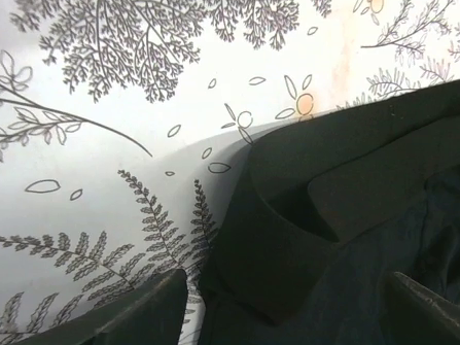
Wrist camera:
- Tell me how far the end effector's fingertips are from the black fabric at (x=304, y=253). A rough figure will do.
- The black fabric at (x=304, y=253) is 0.02 m away.
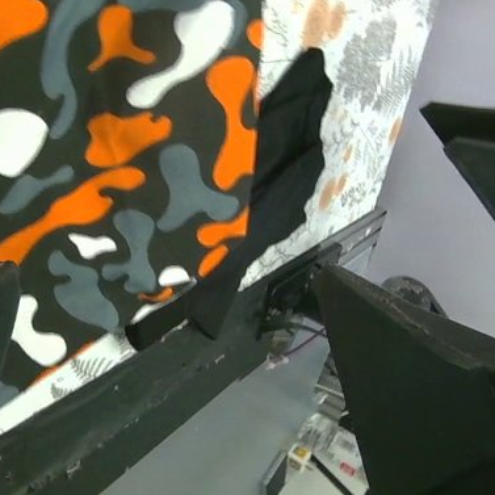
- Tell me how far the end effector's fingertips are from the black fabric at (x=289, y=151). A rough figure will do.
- The black fabric at (x=289, y=151) is 0.27 m away.
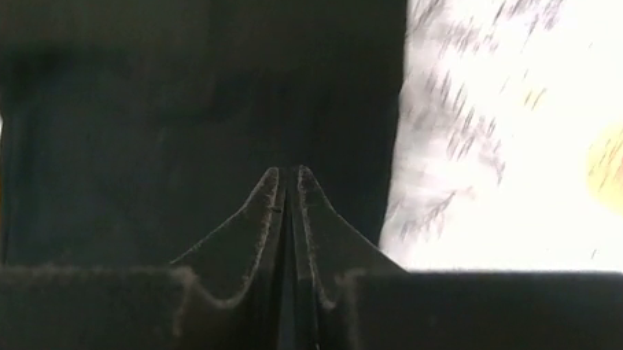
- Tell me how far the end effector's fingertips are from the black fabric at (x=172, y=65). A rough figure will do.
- The black fabric at (x=172, y=65) is 0.07 m away.
